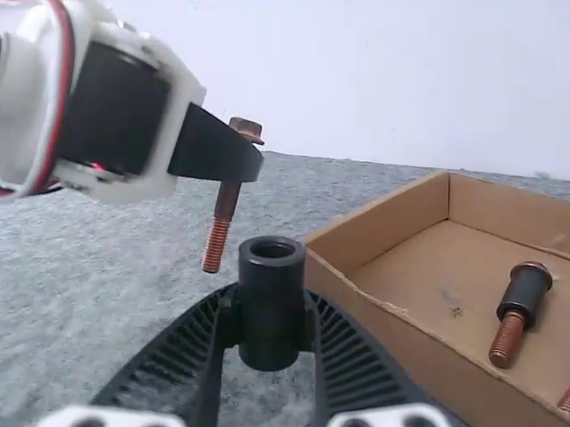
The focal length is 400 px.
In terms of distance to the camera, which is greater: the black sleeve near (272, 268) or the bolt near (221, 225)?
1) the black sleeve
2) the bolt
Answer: 2
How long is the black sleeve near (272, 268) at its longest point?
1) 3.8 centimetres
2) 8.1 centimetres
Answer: 1
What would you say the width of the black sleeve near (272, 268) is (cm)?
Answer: 1.9 centimetres
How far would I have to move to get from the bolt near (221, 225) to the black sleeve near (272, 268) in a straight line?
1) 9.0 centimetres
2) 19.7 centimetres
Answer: 1
